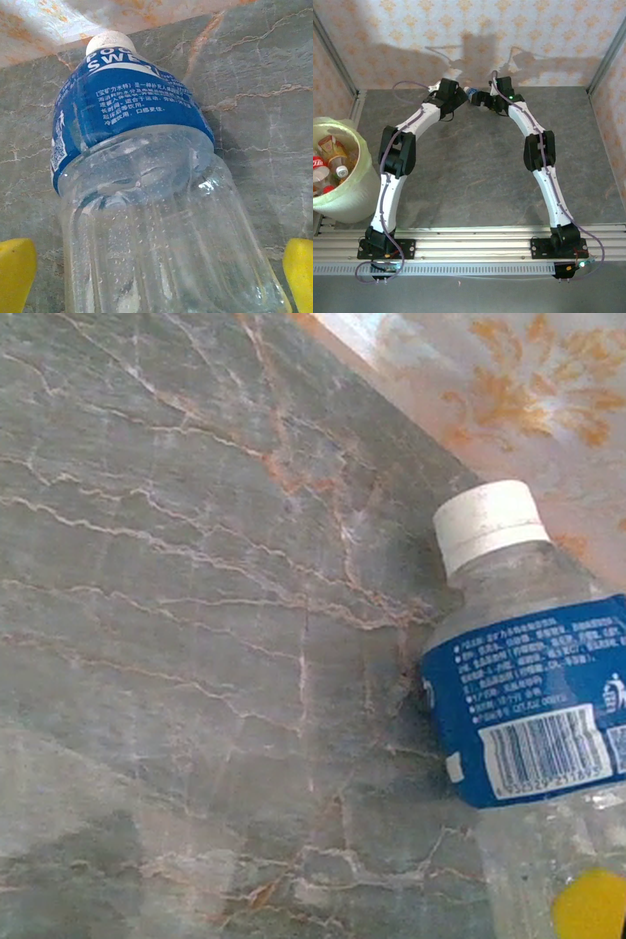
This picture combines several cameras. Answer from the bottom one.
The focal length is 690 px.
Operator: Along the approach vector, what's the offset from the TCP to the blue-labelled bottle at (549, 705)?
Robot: roughly 0.086 m
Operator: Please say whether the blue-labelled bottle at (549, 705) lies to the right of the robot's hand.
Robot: yep
